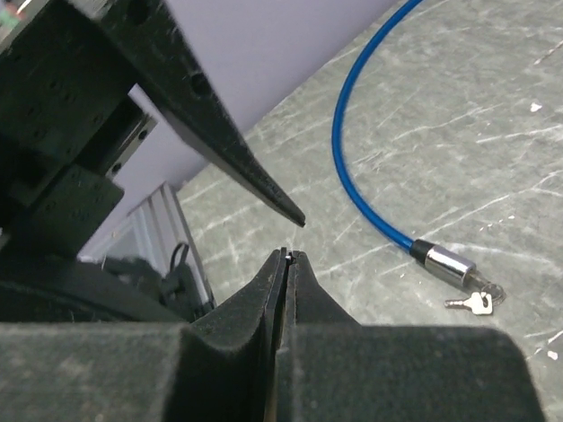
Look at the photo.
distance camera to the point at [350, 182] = 48 centimeters
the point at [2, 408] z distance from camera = 3 centimeters
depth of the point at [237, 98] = 65 centimeters
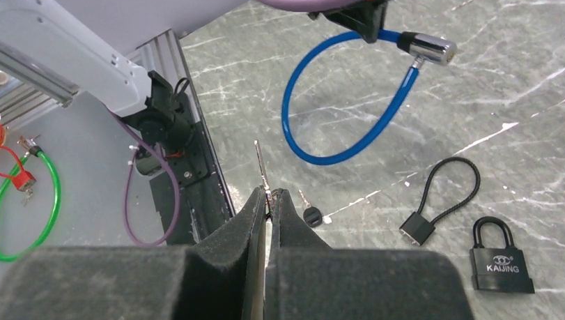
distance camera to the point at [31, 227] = 60 centimeters
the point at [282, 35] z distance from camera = 60 centimeters
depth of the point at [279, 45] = 59 centimeters
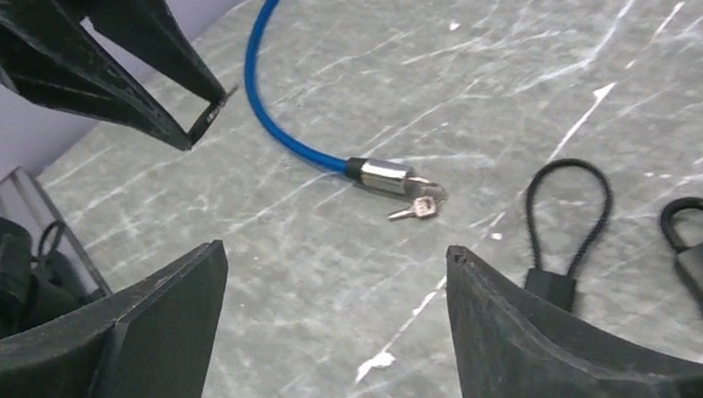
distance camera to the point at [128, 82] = 23 centimeters
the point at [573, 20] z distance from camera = 51 centimeters
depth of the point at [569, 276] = 37 centimeters
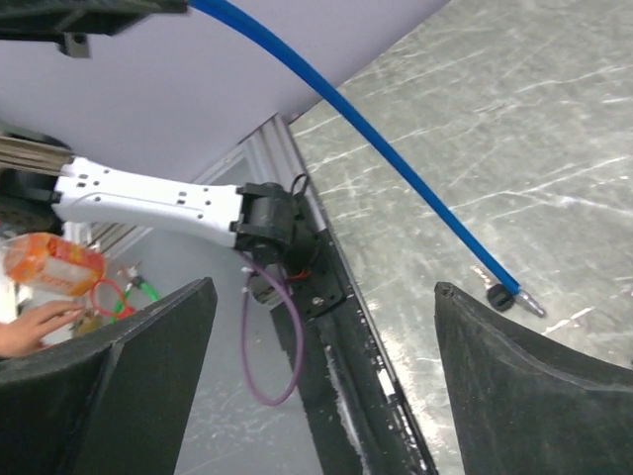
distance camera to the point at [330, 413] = 51 centimeters
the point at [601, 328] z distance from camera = 40 centimeters
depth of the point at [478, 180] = 53 centimeters
